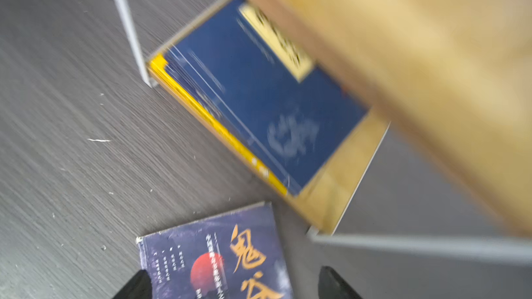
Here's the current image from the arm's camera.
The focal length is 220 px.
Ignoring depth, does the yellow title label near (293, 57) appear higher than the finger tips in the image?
yes

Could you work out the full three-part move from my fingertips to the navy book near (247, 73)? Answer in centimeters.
right 1.3, then up 5.2, then forward 17.7

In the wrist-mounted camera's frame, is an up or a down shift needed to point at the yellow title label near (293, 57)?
up

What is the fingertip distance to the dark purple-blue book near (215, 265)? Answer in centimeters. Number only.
16.3

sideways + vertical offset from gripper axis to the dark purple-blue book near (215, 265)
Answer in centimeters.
left 2.3, then down 12.5

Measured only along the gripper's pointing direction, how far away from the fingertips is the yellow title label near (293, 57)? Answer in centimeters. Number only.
19.6

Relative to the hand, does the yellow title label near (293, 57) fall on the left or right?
right

